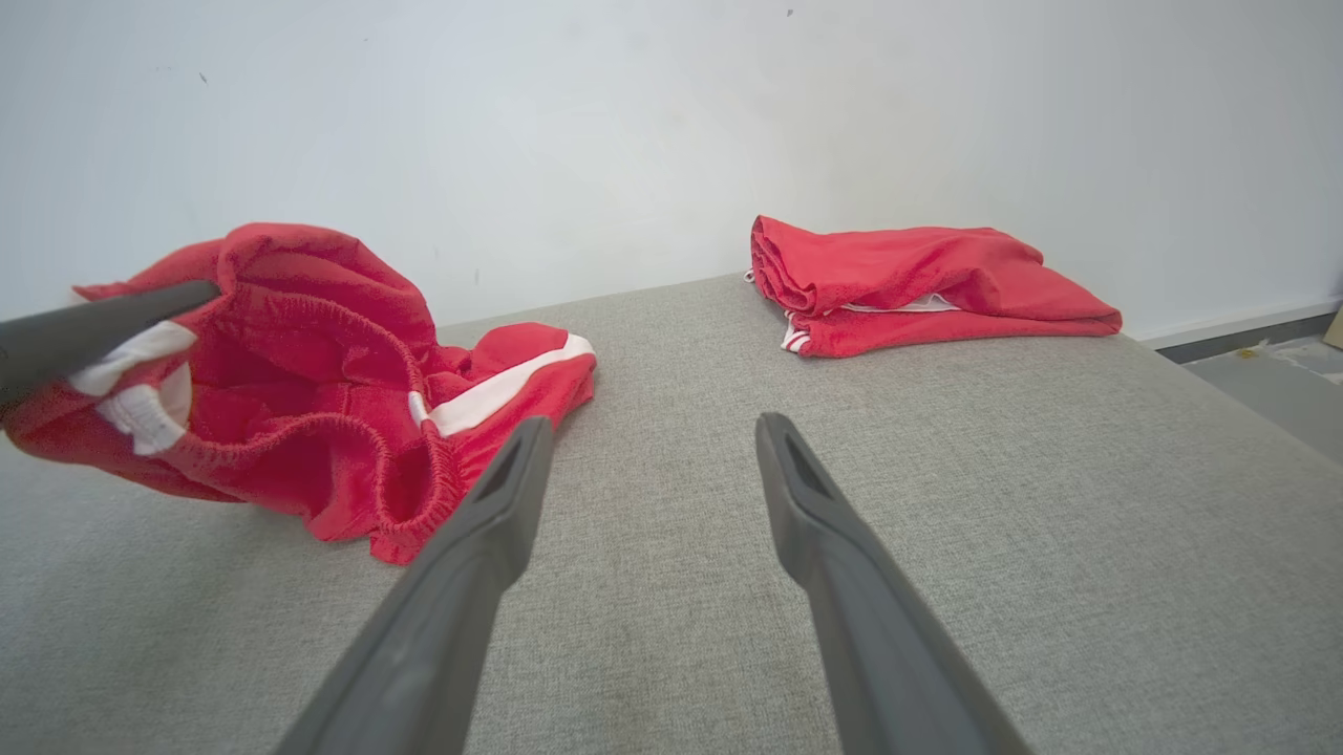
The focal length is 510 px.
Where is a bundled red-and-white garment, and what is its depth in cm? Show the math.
Position in the image: (291, 402)
Opposite edges: (268, 506), (350, 237)
Apparent size = sqrt((350 - 268)^2 + (506 - 237)^2) = 281 px
Physical size ≈ 12.8 cm
Distance = focal length * physical size / apparent size = 510 * 12.8 / 281 = 23.2 cm
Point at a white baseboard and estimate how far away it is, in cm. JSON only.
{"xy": [1163, 337], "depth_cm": 72.5}
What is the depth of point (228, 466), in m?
0.194
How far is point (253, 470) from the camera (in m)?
0.206
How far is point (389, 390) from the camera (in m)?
0.246
